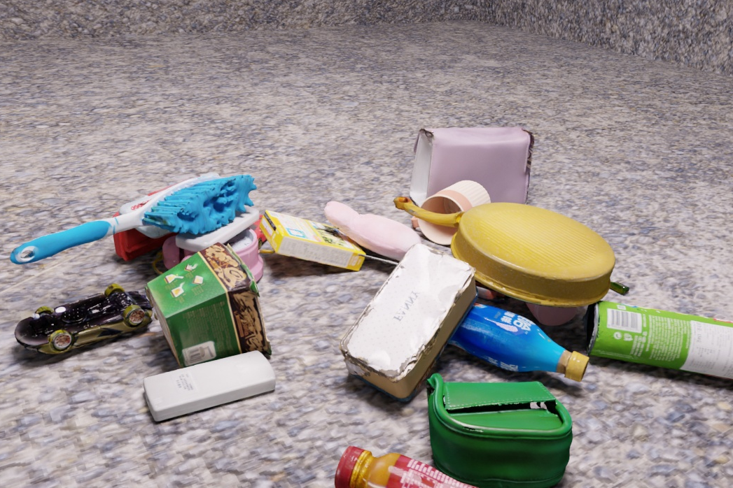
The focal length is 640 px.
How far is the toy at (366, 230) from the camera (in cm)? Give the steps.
Opposite edges: (324, 208), (420, 243)
Physical size ≈ 15.4 cm
Size in pixels = √((420 − 324)² + (243 − 208)²) = 102 px
Depth = focal length × physical size ÷ size in pixels = 640 × 15.4 ÷ 102 = 96.6 cm
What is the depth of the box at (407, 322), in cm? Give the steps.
Opposite edges: (448, 254), (367, 383)
Physical size ≈ 17.0 cm
Size in pixels = √((448 − 367)² + (383 − 254)²) = 152 px
Depth = focal length × physical size ÷ size in pixels = 640 × 17.0 ÷ 152 = 71.6 cm
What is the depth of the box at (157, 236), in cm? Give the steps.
Opposite edges: (116, 215), (214, 173)
Physical size ≈ 16.0 cm
Size in pixels = √((214 − 116)² + (215 − 173)²) = 107 px
Depth = focal length × physical size ÷ size in pixels = 640 × 16.0 ÷ 107 = 95.7 cm
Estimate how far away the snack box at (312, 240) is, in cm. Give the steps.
Opposite edges: (259, 227), (365, 254)
Physical size ≈ 15.9 cm
Size in pixels = √((365 − 259)² + (254 − 227)²) = 109 px
Depth = focal length × physical size ÷ size in pixels = 640 × 15.9 ÷ 109 = 93.4 cm
